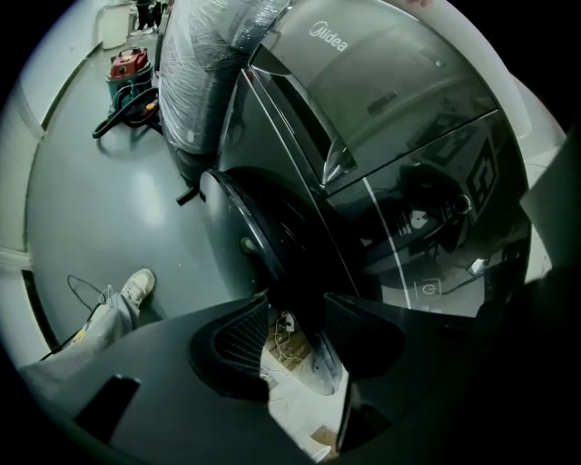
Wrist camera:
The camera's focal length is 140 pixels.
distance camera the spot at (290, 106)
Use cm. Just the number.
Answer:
9.5
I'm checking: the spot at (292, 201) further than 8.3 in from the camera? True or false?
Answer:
false
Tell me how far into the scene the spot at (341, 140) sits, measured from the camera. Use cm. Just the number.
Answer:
8.0
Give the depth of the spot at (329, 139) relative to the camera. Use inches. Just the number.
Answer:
3.4
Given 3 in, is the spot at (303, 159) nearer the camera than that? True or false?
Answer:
false
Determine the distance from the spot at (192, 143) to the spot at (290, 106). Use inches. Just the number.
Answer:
22.2
